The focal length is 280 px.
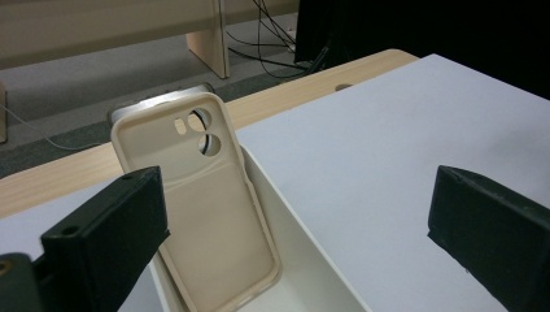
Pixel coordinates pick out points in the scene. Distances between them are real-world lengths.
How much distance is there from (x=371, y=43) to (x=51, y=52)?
149.7 centimetres

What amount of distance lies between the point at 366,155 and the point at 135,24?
144.9 centimetres

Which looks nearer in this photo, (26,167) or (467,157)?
(467,157)

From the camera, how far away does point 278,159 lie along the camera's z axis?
1.205 feet

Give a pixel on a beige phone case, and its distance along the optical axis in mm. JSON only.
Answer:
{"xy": [209, 215], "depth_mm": 223}

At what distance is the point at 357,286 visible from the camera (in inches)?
10.03

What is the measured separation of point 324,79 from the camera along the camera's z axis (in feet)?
1.848

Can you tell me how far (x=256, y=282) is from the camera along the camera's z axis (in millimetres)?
244

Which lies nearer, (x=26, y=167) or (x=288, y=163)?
(x=288, y=163)

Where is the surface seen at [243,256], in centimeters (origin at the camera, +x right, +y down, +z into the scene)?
(-2.6, 8.5, 23.7)

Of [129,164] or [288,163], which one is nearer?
[129,164]

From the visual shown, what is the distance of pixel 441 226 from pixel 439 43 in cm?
128.4

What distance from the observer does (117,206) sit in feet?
0.220

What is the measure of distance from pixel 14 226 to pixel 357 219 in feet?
1.182

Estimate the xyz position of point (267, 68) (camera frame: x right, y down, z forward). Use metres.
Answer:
(-0.046, -0.607, 1.944)

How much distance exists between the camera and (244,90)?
172.9 cm

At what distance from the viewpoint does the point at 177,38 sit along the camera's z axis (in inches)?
89.41

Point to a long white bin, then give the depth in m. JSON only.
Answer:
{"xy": [305, 264], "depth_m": 0.199}

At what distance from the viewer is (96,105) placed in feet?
5.220
